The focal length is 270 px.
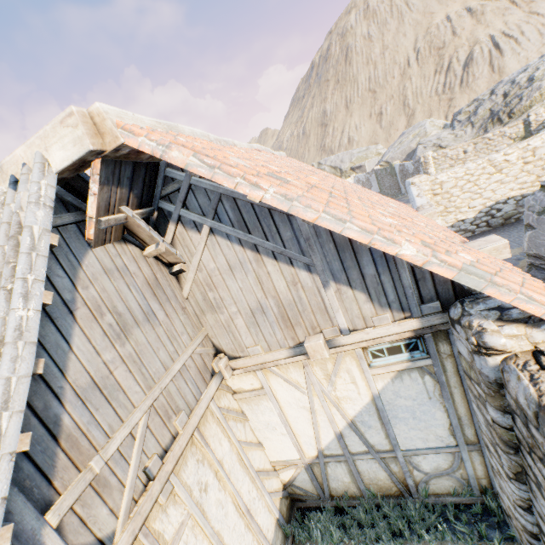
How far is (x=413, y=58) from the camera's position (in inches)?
2255

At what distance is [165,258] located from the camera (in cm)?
332

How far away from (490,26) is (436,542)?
237 ft

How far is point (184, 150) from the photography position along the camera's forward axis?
209 centimetres

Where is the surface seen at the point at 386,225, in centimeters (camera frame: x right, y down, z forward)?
(99, -41, 236)

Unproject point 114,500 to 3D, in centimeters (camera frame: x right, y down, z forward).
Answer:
(-121, 174, 208)

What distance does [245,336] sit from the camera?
3604mm

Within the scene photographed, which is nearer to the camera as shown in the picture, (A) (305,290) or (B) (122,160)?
(B) (122,160)

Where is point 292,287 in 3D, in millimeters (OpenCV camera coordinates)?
(233, 174, 3176)

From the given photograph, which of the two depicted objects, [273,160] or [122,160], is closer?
[122,160]

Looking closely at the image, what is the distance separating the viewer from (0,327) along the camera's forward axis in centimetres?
176

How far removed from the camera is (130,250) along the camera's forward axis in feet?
9.79

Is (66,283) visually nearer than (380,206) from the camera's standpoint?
Yes

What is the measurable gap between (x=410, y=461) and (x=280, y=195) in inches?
164

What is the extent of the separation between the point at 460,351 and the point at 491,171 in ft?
38.4

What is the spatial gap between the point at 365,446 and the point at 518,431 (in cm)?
209

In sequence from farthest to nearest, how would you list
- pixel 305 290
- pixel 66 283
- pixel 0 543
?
pixel 305 290
pixel 66 283
pixel 0 543

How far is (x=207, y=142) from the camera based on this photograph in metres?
3.20

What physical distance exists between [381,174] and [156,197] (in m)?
32.0

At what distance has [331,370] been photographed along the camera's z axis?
3.60 metres

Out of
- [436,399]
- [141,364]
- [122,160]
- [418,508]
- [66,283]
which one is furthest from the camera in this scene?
[418,508]

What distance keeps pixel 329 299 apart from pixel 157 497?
7.99ft

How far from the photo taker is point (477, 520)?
3641 mm
